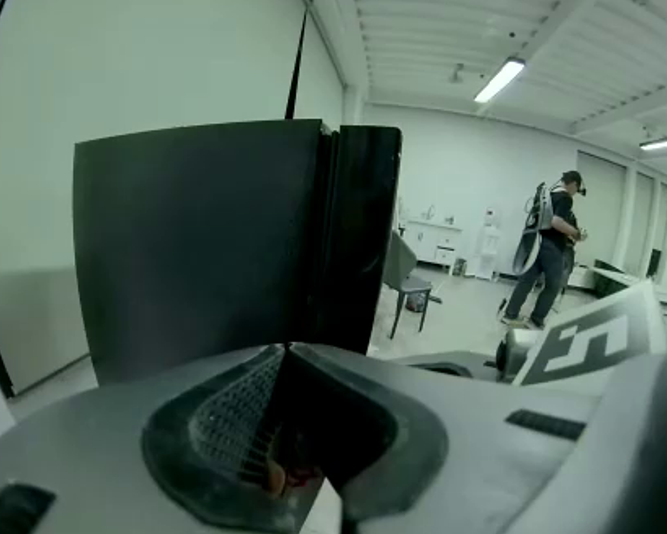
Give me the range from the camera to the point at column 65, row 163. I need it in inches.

13.2 inches

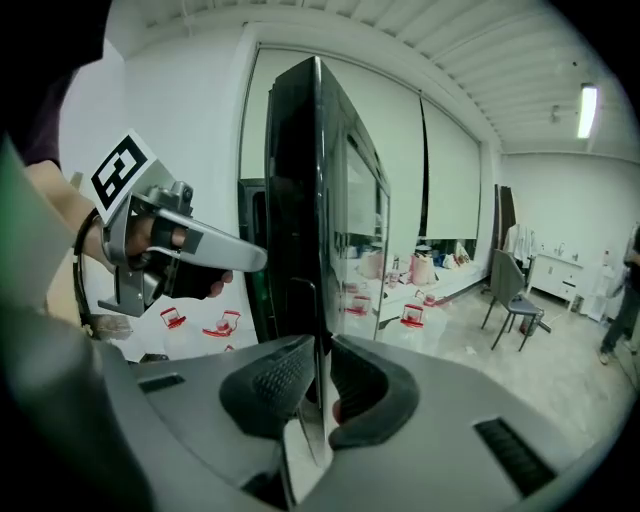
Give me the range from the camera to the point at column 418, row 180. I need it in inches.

52.3 inches

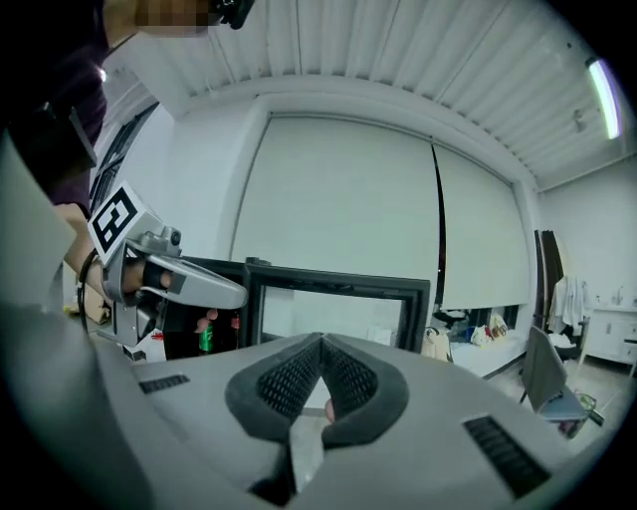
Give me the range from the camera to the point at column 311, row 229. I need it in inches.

42.2 inches

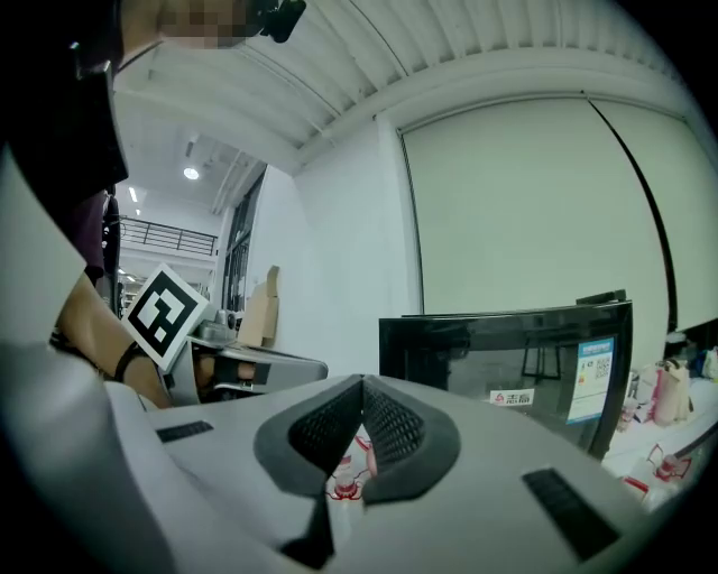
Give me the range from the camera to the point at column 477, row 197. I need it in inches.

31.3 inches

